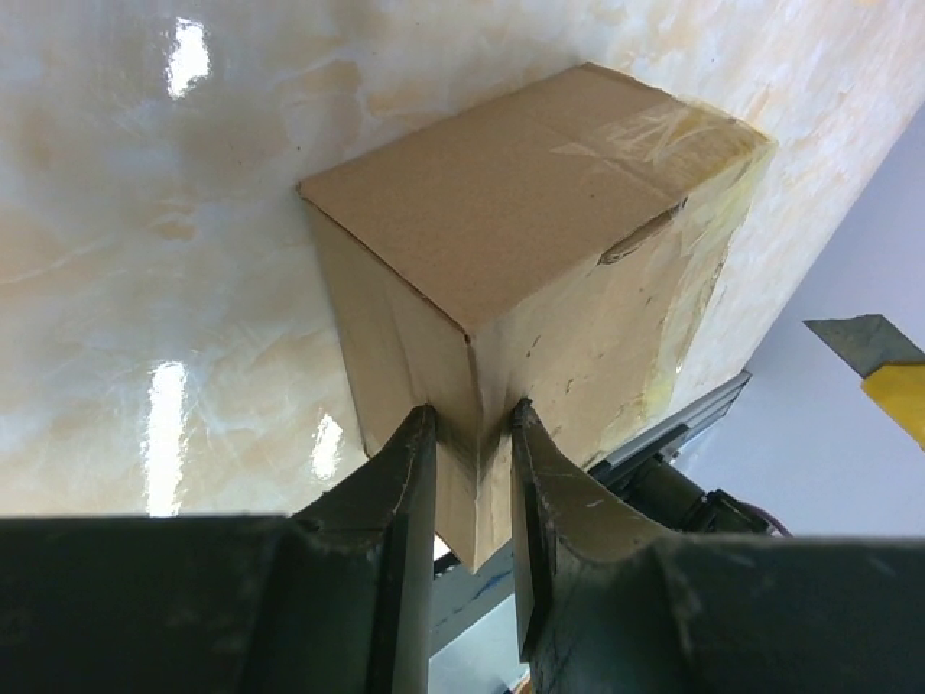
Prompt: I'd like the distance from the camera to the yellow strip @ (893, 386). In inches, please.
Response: About 5.6 in

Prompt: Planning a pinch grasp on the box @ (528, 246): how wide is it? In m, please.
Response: About 0.134 m

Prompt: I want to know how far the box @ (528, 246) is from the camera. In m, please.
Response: About 0.115 m

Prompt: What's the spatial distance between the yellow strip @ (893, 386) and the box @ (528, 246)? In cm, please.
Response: About 10.4 cm

